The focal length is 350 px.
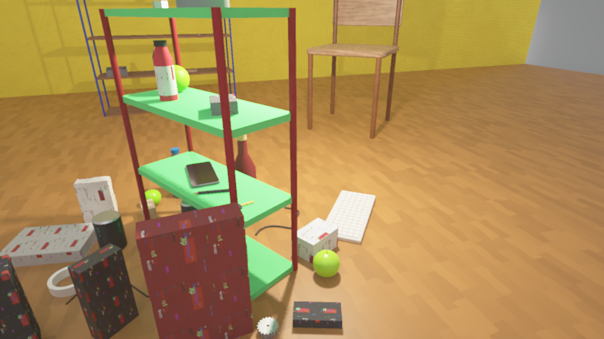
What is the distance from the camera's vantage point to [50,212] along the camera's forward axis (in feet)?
4.037

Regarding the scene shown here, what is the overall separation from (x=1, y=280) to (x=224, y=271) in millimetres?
401

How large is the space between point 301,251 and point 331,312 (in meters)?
0.232

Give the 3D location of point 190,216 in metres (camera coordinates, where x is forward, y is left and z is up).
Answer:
(0.644, 0.206, -0.086)

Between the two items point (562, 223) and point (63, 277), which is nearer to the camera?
point (63, 277)

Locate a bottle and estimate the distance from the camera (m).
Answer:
(164,72), 0.844 m

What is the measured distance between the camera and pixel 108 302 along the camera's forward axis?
2.408ft

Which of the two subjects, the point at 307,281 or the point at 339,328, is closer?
the point at 339,328

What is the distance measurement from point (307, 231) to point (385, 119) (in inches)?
56.73

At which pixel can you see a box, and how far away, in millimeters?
(95,196), 1120 millimeters

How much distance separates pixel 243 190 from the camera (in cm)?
89.2

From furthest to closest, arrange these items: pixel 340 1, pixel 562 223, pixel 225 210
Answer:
1. pixel 340 1
2. pixel 562 223
3. pixel 225 210

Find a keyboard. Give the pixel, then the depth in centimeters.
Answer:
(351, 215), 118.0 centimeters

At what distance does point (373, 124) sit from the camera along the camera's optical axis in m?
1.905

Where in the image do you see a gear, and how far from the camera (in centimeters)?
[267,328], 75.8 centimeters

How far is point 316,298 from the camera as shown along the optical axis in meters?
0.863

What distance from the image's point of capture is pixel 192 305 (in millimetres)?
676

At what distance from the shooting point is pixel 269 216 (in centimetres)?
120.8

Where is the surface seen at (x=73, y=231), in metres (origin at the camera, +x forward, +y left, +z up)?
(1.063, 0.694, -0.190)

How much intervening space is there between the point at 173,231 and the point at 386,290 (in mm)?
559

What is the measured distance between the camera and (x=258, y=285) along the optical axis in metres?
0.879
